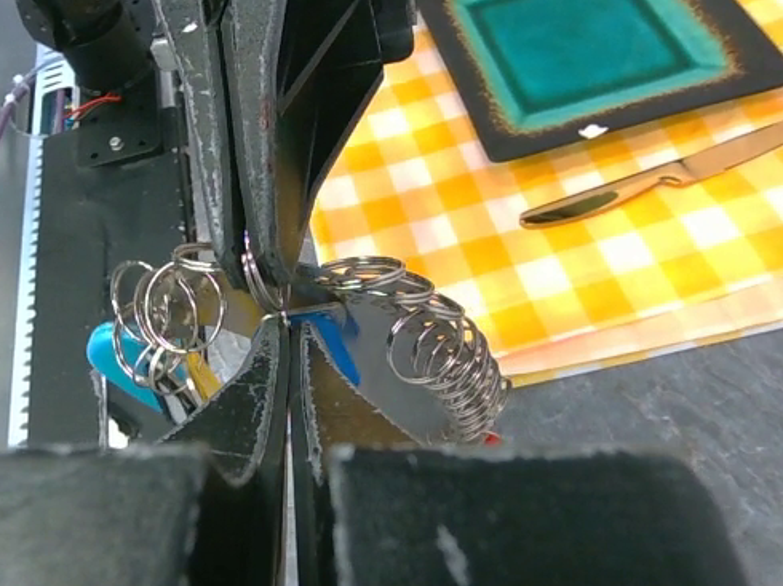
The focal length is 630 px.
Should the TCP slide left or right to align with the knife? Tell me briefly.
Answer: With respect to the fingers, the knife is located on the right.
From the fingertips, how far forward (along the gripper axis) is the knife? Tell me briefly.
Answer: The remaining forward travel before the fingers are even with the knife is 0.226 meters.
